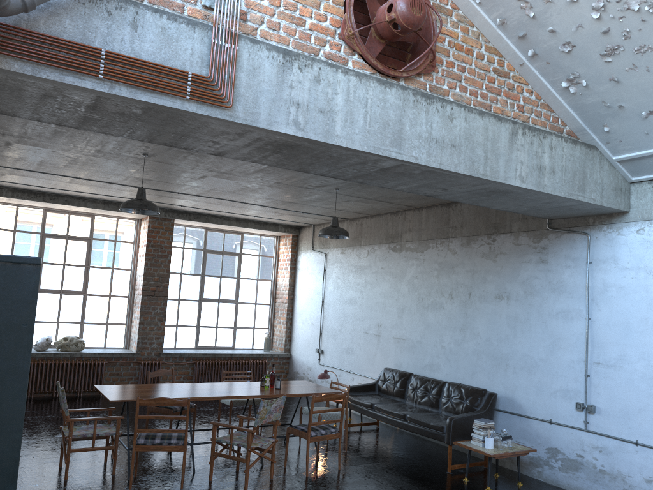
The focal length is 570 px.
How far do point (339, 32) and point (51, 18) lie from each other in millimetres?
2255

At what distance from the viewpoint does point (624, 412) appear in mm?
6518

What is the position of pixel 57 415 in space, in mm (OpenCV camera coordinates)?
(-4435, 2808, 9310)

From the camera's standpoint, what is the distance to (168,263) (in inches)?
480

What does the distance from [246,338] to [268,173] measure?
6794 millimetres

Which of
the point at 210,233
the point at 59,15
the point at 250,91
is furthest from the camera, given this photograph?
the point at 210,233

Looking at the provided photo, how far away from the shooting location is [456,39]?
217 inches

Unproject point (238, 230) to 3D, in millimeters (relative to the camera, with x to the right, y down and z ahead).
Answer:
(-2101, -359, 13552)

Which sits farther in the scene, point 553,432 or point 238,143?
point 553,432

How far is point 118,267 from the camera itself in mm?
12396

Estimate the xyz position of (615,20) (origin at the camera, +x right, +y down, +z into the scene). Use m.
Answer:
(2.52, -1.96, 4.93)

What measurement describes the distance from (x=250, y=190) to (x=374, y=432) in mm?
4544

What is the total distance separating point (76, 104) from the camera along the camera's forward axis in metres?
3.97

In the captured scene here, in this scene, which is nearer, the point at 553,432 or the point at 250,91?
the point at 250,91

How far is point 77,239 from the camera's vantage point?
11990mm

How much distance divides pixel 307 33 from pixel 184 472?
507 cm

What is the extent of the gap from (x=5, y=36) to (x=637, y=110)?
18.3 ft

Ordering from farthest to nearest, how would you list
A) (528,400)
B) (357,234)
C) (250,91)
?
1. (357,234)
2. (528,400)
3. (250,91)

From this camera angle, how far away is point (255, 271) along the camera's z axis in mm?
14085

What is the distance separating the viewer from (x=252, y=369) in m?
12.9

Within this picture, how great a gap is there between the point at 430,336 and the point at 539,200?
3779 millimetres

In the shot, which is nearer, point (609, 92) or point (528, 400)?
point (609, 92)

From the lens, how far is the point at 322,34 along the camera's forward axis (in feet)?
15.4
